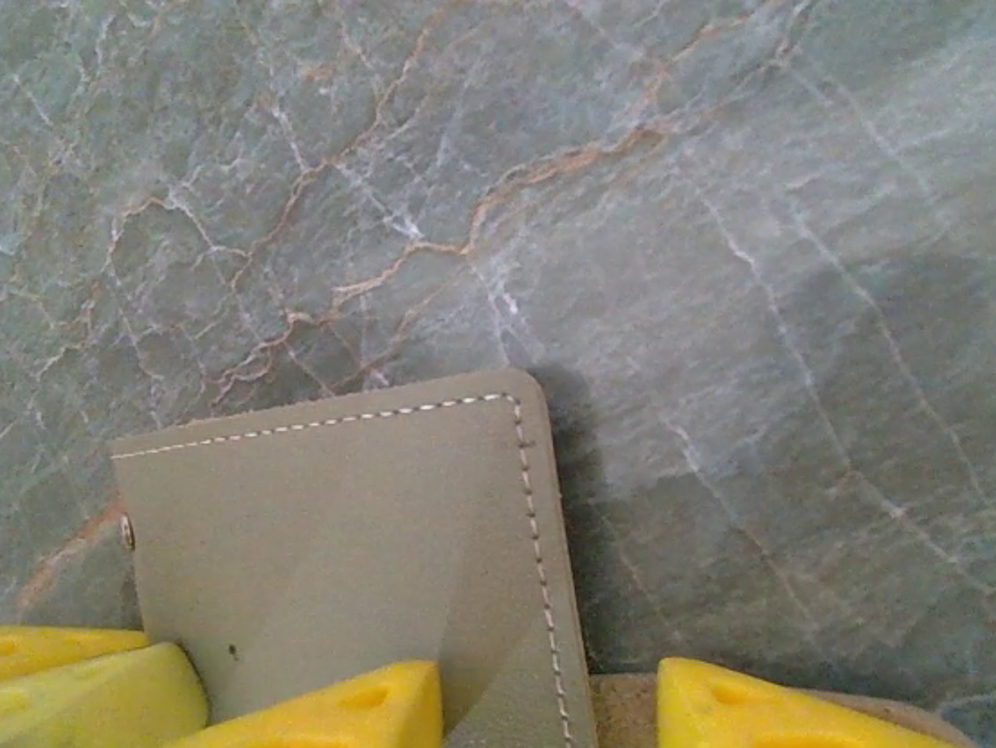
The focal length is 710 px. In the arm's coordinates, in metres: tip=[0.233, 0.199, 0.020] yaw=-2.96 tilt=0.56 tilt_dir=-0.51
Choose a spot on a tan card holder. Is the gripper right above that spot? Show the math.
Tan card holder: at (325, 541)
Going straight down, the gripper lands at: (548, 691)
Gap right in the picture ≈ -0.034 m
Gap up in the picture ≈ 0.018 m
Picture right, in the arm's axes = (cos(yaw), sin(yaw)) = (cos(-2.96), sin(-2.96)) = (-0.984, -0.181)
Picture up, in the arm's axes = (-sin(yaw), cos(yaw)) = (0.181, -0.984)
Move = gap right * picture right + gap up * picture up = -0.034 * (-0.984, -0.181) + 0.018 * (0.181, -0.984) = (0.037, -0.012) m
Target = tip + move = (0.233, 0.199) + (0.037, -0.012) = (0.270, 0.187) m
Length of the move = sqrt(0.037^2 + (-0.012)^2) = 0.039 m
Lined up (within 0.02 m)? 0.039 >= 0.02, so no
